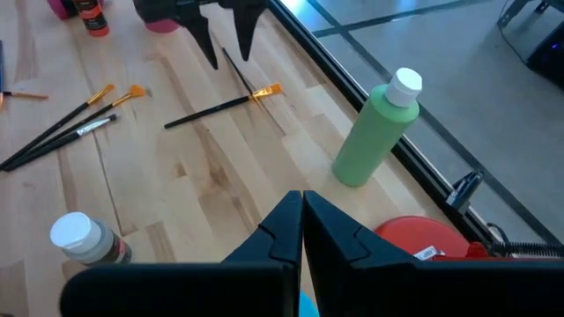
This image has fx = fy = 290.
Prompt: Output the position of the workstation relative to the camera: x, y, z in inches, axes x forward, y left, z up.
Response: (13.7, 4.7, -1.4)

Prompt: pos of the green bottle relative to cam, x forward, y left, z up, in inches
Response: (10.5, -4.1, 1.7)

